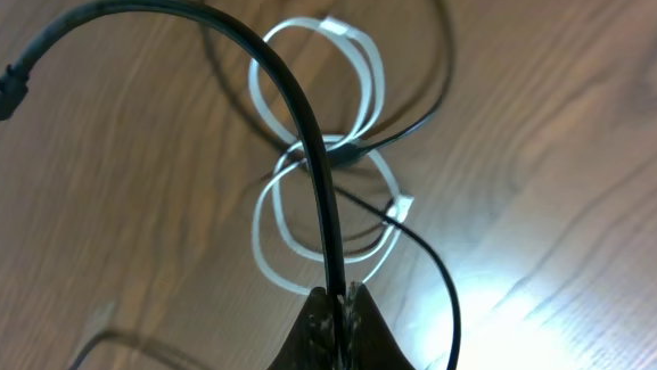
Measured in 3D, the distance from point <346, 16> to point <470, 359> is 11.6 inches.
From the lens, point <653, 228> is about 11.2 inches away.
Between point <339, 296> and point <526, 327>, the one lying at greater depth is point <526, 327>.
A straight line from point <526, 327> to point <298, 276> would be 7.6 inches long.
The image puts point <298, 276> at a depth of 12.1 inches.
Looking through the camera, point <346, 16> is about 10.8 inches away.
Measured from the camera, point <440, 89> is 11.0 inches away.
